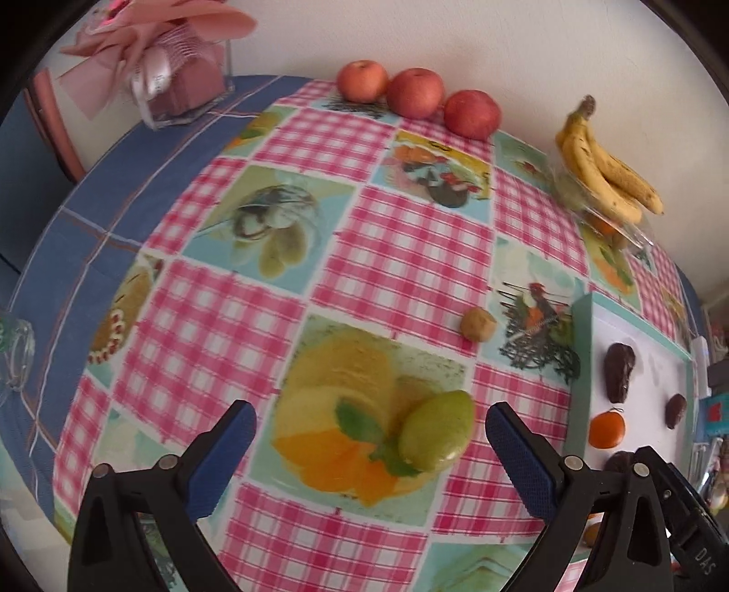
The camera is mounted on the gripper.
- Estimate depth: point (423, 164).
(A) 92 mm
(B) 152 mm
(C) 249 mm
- C
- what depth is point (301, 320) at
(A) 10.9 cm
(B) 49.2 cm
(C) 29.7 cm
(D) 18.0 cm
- D
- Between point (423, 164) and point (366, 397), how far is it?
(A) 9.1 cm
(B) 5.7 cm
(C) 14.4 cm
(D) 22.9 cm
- D
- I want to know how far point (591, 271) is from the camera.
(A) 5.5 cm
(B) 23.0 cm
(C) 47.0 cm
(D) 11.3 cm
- B
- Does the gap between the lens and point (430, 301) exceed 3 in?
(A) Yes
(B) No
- A
